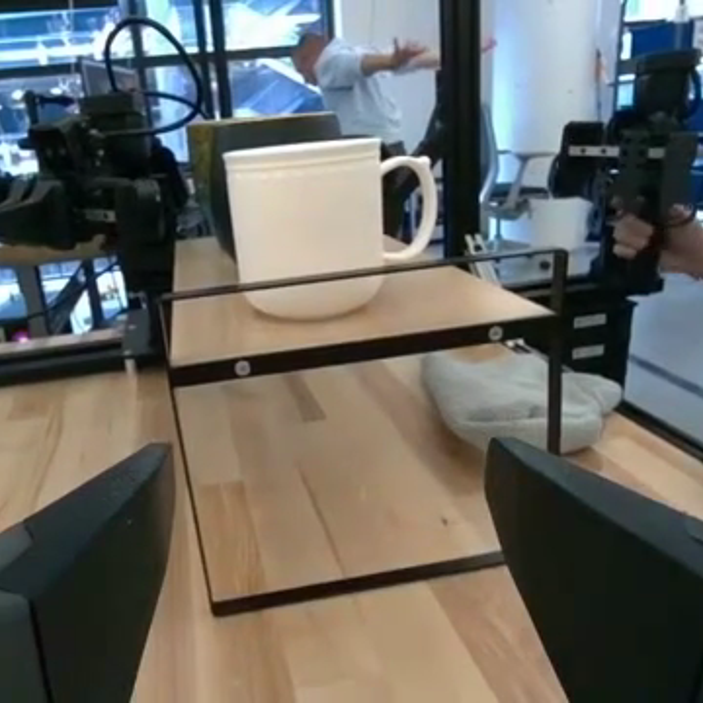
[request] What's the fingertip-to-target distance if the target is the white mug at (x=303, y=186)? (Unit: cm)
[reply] 24.7 cm.
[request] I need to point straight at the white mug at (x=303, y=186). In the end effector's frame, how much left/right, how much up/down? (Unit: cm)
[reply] Right by 0.8 cm / up by 2.7 cm.
